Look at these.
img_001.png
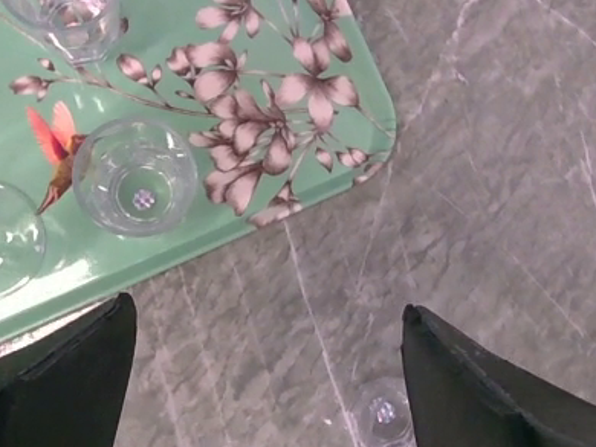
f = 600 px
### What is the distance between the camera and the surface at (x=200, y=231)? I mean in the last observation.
About 15.2 inches.

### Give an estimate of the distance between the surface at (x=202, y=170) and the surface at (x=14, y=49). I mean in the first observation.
About 5.5 inches.

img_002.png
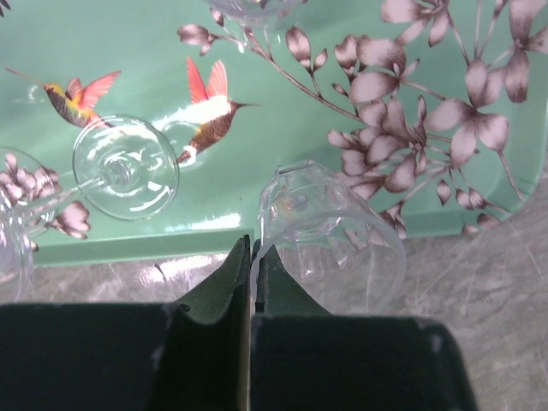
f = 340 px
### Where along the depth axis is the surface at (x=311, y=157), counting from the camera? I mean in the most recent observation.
About 9.0 inches.

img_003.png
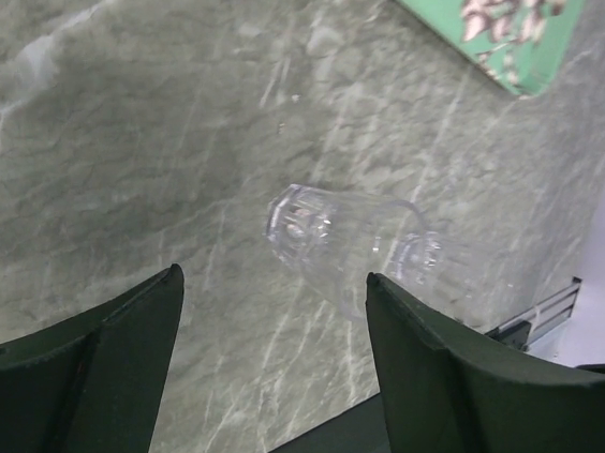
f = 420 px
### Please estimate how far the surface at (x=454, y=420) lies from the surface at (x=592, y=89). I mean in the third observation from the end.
About 16.7 inches.

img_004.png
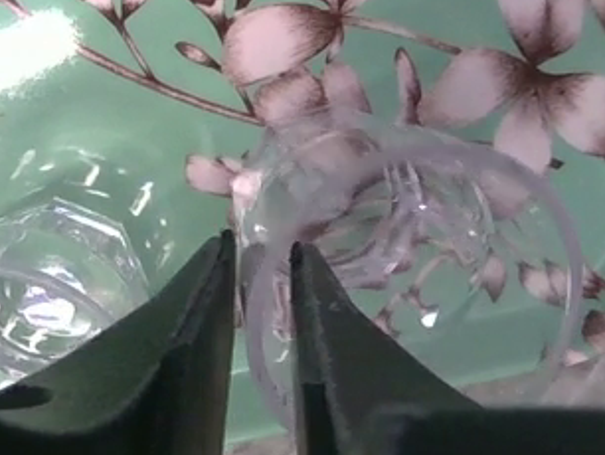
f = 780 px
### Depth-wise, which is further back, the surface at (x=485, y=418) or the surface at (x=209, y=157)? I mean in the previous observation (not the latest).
The surface at (x=209, y=157).

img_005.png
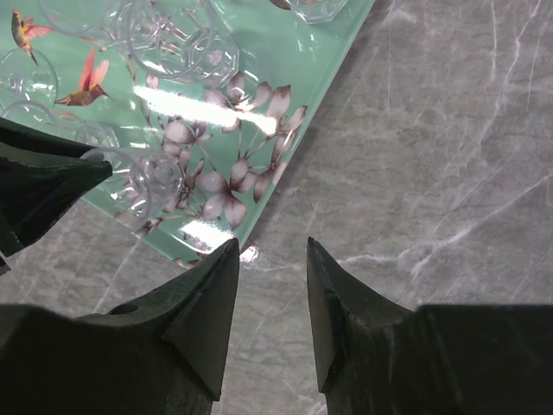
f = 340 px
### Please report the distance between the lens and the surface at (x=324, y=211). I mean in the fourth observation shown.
About 7.8 inches.

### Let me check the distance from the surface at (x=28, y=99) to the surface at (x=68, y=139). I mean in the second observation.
About 1.4 inches.

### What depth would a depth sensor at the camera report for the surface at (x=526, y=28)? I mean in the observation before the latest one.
About 7.9 inches.

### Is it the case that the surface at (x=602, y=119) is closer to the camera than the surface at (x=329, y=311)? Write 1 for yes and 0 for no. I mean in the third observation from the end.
0

